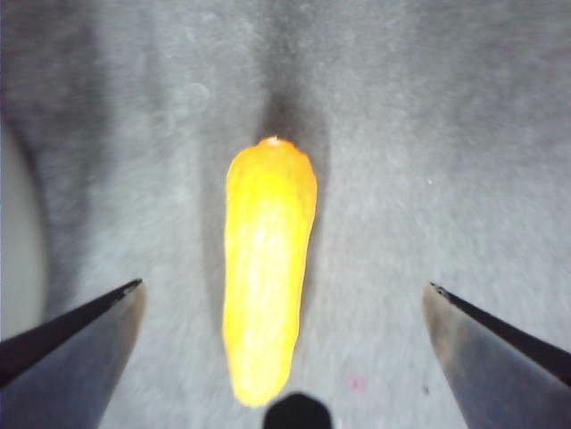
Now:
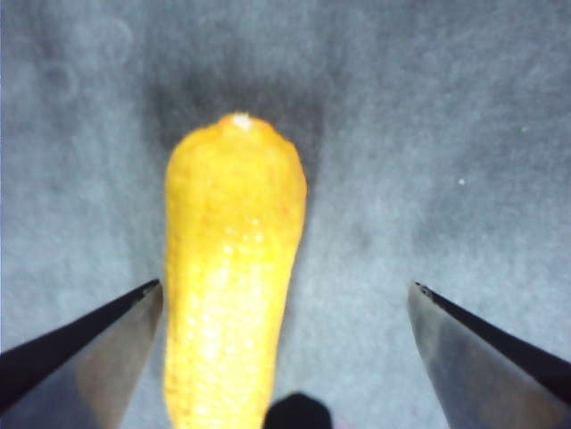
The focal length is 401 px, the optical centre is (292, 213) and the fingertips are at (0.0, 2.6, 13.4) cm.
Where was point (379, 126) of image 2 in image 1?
[368, 144]
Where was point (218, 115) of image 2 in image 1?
[259, 139]
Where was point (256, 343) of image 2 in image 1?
[283, 286]
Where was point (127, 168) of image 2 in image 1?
[202, 179]
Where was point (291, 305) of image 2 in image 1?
[312, 276]
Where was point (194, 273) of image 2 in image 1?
[243, 237]
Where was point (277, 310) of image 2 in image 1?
[298, 265]
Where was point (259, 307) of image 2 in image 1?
[284, 259]
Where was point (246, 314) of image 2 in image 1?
[276, 263]
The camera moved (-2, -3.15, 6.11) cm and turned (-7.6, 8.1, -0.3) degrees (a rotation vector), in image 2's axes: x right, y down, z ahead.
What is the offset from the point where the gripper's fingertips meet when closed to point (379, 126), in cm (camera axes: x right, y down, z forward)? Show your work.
In image 1: (368, 144)
Lens distortion: small
Without the rotation = (368, 144) rotated by (7.6, -8.1, 0.3) degrees = (312, 89)
Disparity in x = 312 - 379 = -67 px
Pixels from centre = 312 - 292 = 20 px
Depth = (focal length · move right - pixels from centre · move ahead) / disparity = (401 · (-2) - 20 · 6.11) / (-67) = (-802 - 122.2) / (-67) = -924.2 / (-67) = 13.8 cm
Right of the camera = (x - centre x) · depth / focal length = (379 - 292) · 13.8 / 401 = 3.0 cm
Down from the camera = (y - centre y) · depth / focal length = (126 - 213) · 13.8 / 401 = -3.0 cm
Offset = (right, down, depth) - fingertips = (3.0, -3.0, 13.8) - (0.0, 2.6, 13.4) = (3.0, -5.6, 0.4) cm
If I closed now, would that point be between the fingertips? no
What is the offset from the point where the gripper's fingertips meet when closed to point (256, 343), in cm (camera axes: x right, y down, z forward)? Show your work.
In image 1: (283, 286)
Lens distortion: small
Without the rotation = (283, 286) rotated by (7.6, -8.1, 0.3) degrees = (226, 232)
Disparity in y = 232 - 343 = -111 px
Pixels from centre = 232 - 213 = 19 px
Depth = (focal length · move down - pixels from centre · move ahead) / disparity = (401 · (-3.15) - 19 · 6.11) / (-111) = (-1263.15 - 116.09) / (-111) = -1379.24 / (-111) = 12.4 cm
Right of the camera = (x - centre x) · depth / focal length = (256 - 292) · 12.4 / 401 = -1.1 cm
Down from the camera = (y - centre y) · depth / focal length = (343 - 213) · 12.4 / 401 = 4.0 cm
Offset = (right, down, depth) - fingertips = (-1.1, 4.0, 12.4) - (0.0, 2.6, 13.4) = (-1.1, 1.4, -1.0) cm
If I closed now, would that point be between the fingertips? yes
